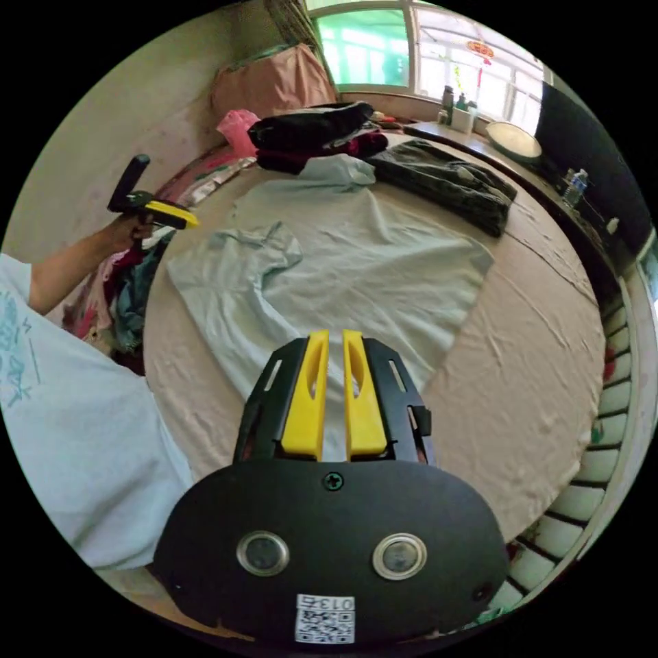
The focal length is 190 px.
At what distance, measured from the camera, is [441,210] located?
0.308 meters

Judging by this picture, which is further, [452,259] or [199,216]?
[199,216]

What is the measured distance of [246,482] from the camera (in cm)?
4.2

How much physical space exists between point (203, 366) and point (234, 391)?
72mm

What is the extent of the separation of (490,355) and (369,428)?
252 millimetres

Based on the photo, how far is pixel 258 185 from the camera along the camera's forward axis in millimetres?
373

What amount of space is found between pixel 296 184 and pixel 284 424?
18.66 inches

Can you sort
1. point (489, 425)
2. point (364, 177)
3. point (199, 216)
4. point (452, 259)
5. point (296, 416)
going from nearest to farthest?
point (296, 416), point (489, 425), point (452, 259), point (364, 177), point (199, 216)

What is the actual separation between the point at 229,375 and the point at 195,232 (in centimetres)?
40.6

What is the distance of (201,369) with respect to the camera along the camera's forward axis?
25.5 cm

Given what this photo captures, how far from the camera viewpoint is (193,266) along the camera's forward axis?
32.6cm

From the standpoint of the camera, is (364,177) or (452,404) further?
(364,177)

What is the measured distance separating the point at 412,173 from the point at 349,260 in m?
0.260

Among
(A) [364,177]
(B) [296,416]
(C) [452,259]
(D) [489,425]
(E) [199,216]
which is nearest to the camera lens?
(B) [296,416]

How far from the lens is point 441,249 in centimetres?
25.5

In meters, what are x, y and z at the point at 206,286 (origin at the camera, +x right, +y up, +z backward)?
(-0.223, 0.085, -0.300)

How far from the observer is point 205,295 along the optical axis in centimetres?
29.4

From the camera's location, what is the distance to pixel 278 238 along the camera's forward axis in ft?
1.033

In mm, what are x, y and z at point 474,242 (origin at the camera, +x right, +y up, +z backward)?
(242, 153, -249)

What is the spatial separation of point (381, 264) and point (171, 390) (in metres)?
0.392

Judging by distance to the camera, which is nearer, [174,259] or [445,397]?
[445,397]

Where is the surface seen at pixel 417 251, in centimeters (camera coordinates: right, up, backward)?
(13.1, 12.4, -25.9)

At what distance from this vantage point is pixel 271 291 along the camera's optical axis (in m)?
0.275
